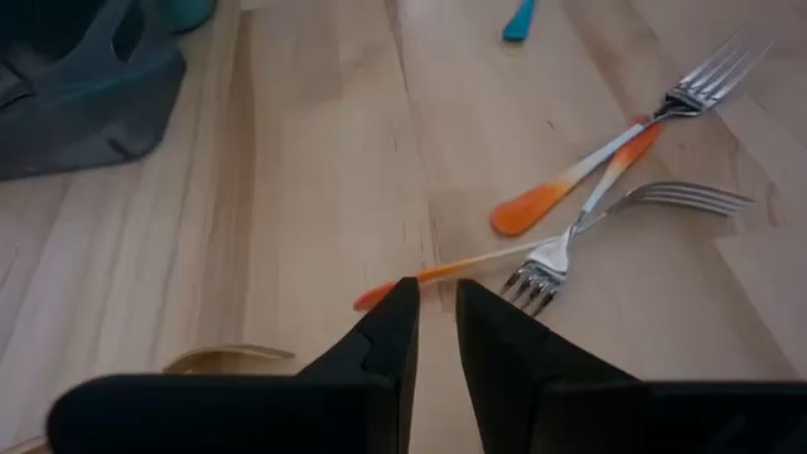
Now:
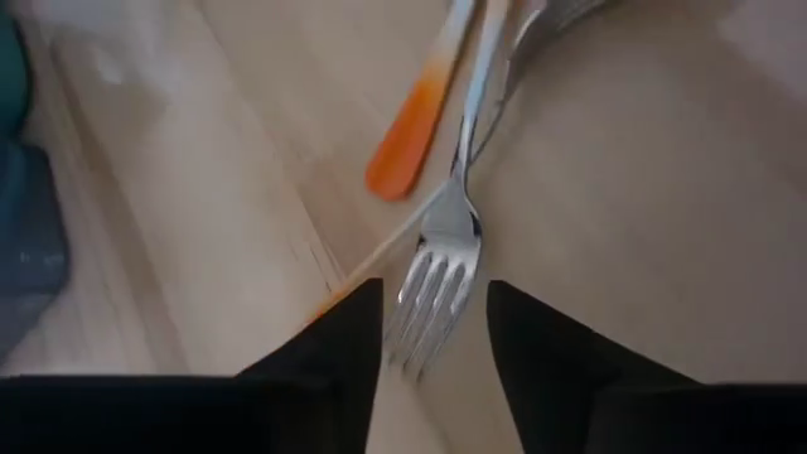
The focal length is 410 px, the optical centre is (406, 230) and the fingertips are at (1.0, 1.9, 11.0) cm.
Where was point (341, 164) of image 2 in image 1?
[472, 199]
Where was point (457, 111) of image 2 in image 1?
[570, 207]
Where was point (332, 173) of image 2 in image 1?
[461, 202]
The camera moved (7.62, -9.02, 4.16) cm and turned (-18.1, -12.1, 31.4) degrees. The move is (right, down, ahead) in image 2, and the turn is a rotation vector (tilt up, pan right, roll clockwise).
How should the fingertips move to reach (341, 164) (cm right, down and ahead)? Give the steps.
In image 1: (472, 199)
Lens distortion: small
Corrected for the turn = (472, 199) rotated by (18.1, 12.1, -31.4) degrees = (503, 0)
Shift in y = 0 − 164 = -164 px
Pixels from centre = 0 − 230 = -230 px
Depth = (focal length × move down − pixels from centre × move ahead) ÷ shift = (410 × (-9.02) − (-230) × 4.16) ÷ (-164) = (-3698.2 − (-956.8)) ÷ (-164) = -2741.4 ÷ (-164) = 16.7 cm
Right of the camera = (x − centre x) × depth ÷ focal length = (341 − 406) × 16.7 ÷ 410 = -2.6 cm
Down from the camera = (y − centre y) × depth ÷ focal length = (164 − 230) × 16.7 ÷ 410 = -2.7 cm
Offset = (right, down, depth) − fingertips = (-2.6, -2.7, 16.7) − (1.0, 1.9, 11.0) = (-3.6, -4.6, 5.7) cm
Between the fingers? no
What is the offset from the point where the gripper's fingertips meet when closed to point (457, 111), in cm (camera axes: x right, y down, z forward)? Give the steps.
In image 1: (570, 207)
Lens distortion: small
Corrected for the turn = (570, 207) rotated by (18.1, 12.1, -31.4) degrees = (618, -68)
Shift in y = -68 − 111 = -179 px
Pixels from centre = -68 − 230 = -298 px
Depth = (focal length × move down − pixels from centre × move ahead) ÷ shift = (410 × (-9.02) − (-298) × 4.16) ÷ (-179) = (-3698.2 − (-1239.68)) ÷ (-179) = -2458.52 ÷ (-179) = 13.7 cm
Right of the camera = (x − centre x) × depth ÷ focal length = (457 − 406) × 13.7 ÷ 410 = 1.7 cm
Down from the camera = (y − centre y) × depth ÷ focal length = (111 − 230) × 13.7 ÷ 410 = -4.0 cm
Offset = (right, down, depth) − fingertips = (1.7, -4.0, 13.7) − (1.0, 1.9, 11.0) = (0.7, -5.9, 2.7) cm
Between the fingers? no
